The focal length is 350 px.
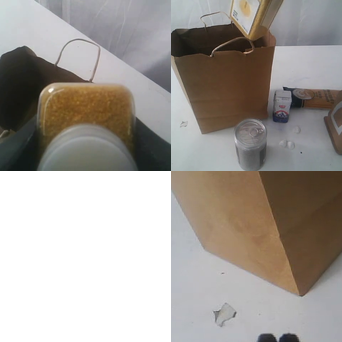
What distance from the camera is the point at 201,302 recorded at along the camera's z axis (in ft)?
1.133

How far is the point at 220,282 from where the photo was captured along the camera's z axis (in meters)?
0.360

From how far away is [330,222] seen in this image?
301 millimetres

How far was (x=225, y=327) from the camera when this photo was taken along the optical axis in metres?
0.312

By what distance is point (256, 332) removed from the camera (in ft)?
0.979

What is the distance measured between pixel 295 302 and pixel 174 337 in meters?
0.113

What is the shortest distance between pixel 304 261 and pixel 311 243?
0.052 feet

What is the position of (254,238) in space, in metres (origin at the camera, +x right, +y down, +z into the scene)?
(-0.001, -0.015, 0.294)

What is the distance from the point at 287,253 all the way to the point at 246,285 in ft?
0.271

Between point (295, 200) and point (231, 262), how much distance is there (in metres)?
0.133

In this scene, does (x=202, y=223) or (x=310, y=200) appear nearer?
(x=310, y=200)

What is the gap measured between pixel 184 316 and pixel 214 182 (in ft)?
0.443

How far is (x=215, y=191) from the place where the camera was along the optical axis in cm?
28.1

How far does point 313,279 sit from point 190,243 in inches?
6.89

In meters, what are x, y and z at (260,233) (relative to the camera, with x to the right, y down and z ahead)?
(0.003, -0.019, 0.281)

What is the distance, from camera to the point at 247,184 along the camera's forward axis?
0.244 m

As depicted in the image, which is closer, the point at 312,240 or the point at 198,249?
the point at 312,240

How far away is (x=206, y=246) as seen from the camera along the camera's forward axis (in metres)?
0.387

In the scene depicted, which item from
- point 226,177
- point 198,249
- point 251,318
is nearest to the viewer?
point 226,177

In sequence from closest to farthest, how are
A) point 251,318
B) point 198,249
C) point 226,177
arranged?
point 226,177 → point 251,318 → point 198,249

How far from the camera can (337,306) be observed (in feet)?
0.967

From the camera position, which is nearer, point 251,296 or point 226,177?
point 226,177

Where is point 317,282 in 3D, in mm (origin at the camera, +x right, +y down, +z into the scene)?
(55, 24, 319)
